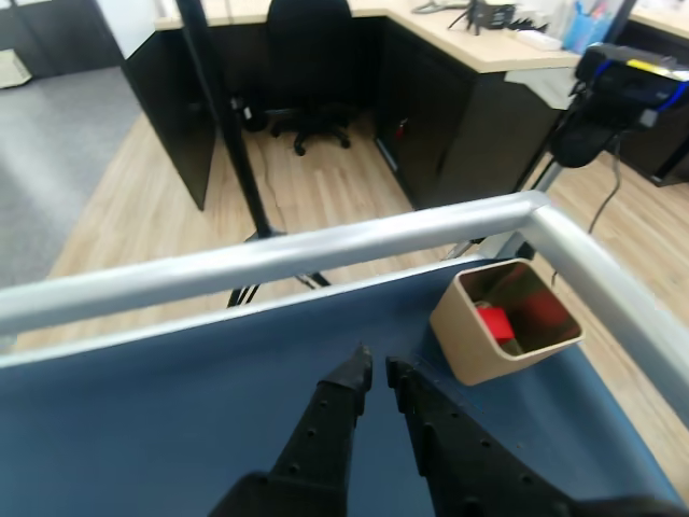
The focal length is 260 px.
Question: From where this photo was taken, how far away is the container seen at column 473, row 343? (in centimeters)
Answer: 21.0 cm

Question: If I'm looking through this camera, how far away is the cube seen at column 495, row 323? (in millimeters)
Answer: 238 mm

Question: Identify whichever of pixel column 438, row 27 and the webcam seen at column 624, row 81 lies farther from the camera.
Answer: pixel column 438, row 27

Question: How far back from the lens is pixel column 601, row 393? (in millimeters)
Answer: 234 mm

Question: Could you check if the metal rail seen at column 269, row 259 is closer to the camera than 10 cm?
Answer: no

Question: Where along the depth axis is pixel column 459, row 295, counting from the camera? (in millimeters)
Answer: 214 mm

